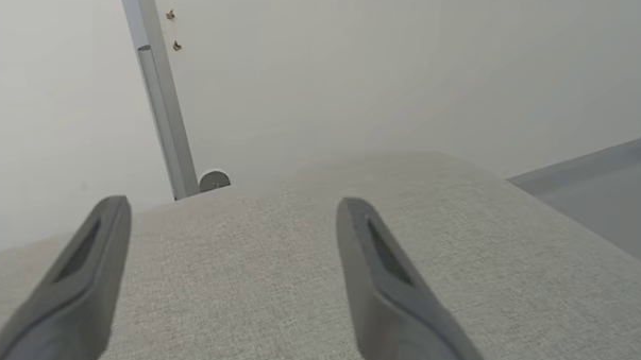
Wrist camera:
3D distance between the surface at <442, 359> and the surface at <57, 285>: 5.8 centimetres
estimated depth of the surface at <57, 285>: 8.1 centimetres
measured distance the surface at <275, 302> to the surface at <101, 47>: 35.3 centimetres
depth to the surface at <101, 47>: 51.5 centimetres
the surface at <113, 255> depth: 9.2 centimetres
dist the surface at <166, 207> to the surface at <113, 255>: 35.0 centimetres
